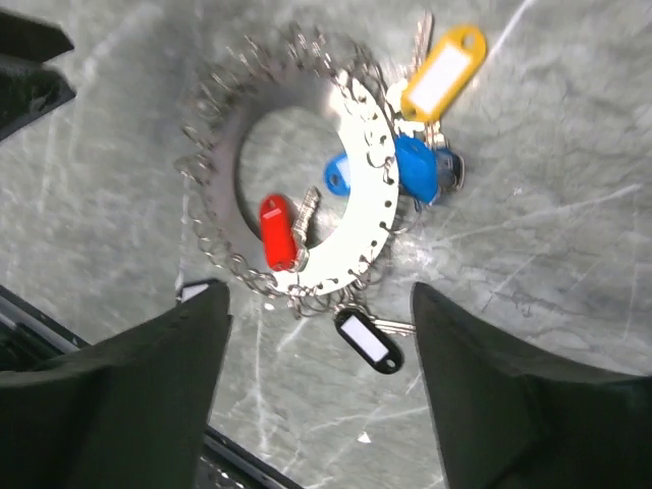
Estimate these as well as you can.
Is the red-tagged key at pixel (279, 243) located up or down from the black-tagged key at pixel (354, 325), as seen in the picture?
up
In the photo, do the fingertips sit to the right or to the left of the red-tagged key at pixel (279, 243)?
right
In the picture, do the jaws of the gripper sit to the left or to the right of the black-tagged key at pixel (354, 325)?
left
